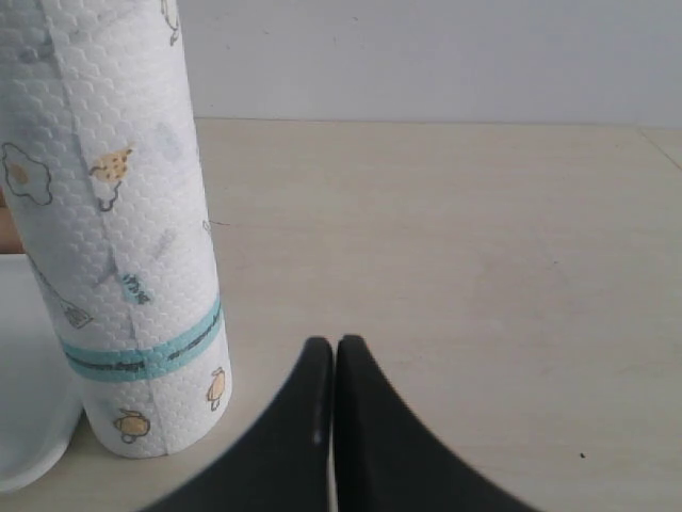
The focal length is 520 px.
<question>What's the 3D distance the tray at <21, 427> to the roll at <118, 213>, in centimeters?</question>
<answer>It's about 17.2 centimeters.</answer>
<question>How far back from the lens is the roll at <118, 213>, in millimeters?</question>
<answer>The camera is 210 millimeters from the roll at <118, 213>.</answer>
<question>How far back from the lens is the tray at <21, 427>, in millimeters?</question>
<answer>Maybe 298 millimeters.</answer>
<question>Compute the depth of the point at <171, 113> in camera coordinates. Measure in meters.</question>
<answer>Looks like 0.210 meters.</answer>
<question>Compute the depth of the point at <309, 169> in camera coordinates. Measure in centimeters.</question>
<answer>Roughly 56.9 centimeters from the viewpoint.</answer>
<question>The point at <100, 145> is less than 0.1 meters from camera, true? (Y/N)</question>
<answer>N.</answer>
